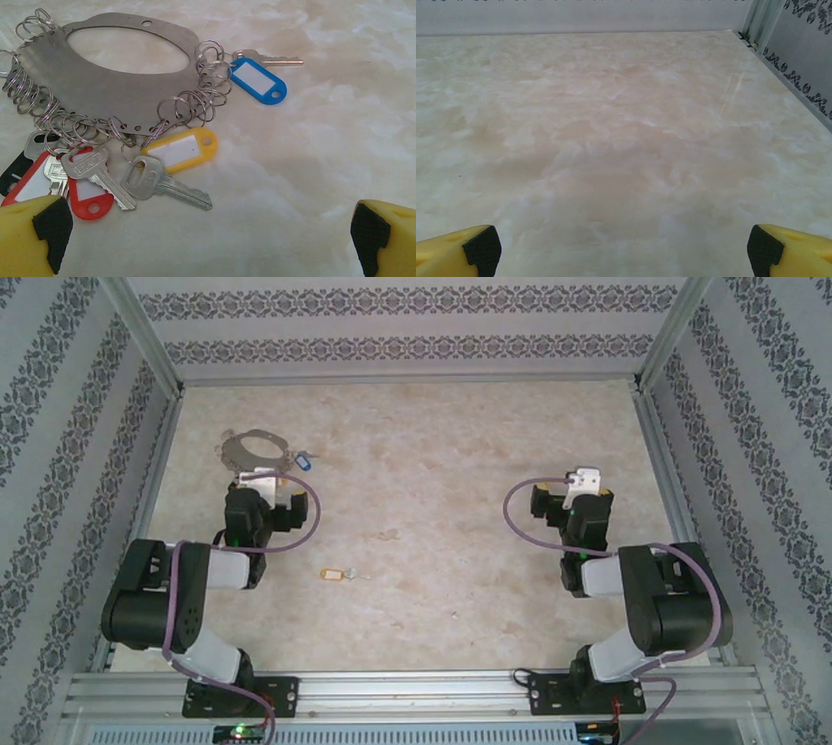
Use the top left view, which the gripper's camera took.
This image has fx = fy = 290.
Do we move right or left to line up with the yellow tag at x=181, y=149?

left

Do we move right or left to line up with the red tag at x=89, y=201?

left

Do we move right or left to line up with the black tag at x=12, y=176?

left

